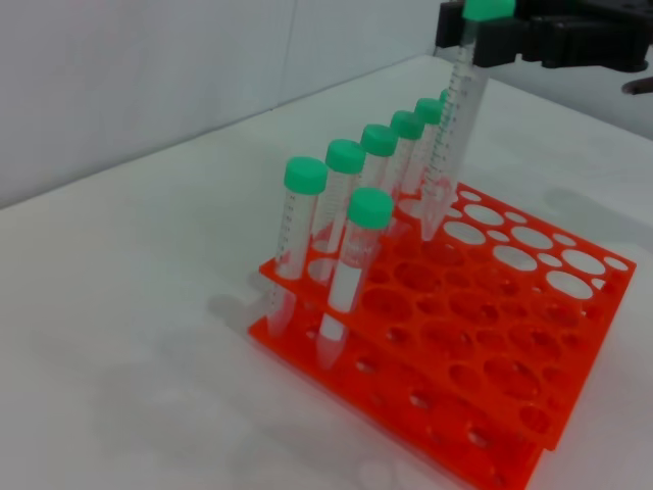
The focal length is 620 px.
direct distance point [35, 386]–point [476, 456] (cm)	22.4
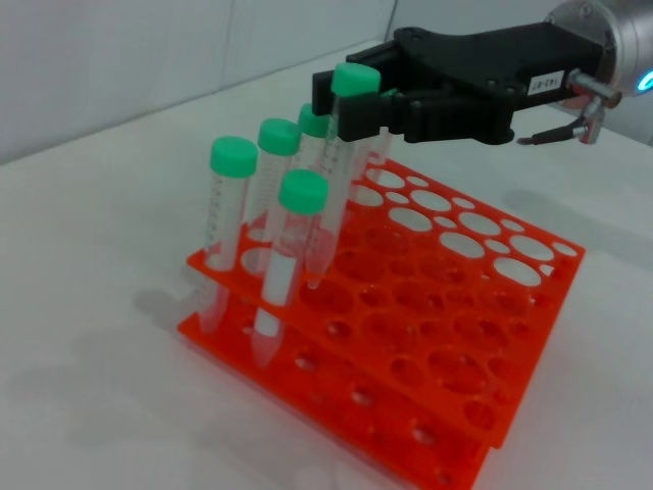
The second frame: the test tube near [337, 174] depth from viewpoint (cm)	30.0
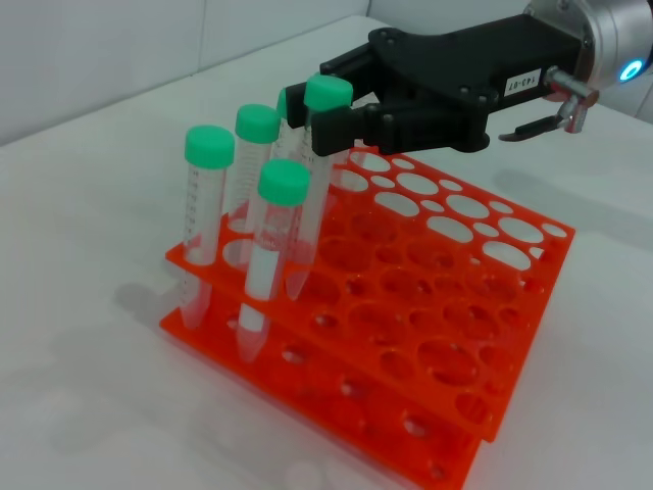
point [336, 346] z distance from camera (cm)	27.2
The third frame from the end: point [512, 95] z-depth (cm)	84.5
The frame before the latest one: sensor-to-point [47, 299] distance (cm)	33.9
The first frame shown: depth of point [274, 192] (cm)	50.9
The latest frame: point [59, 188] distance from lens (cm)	40.8
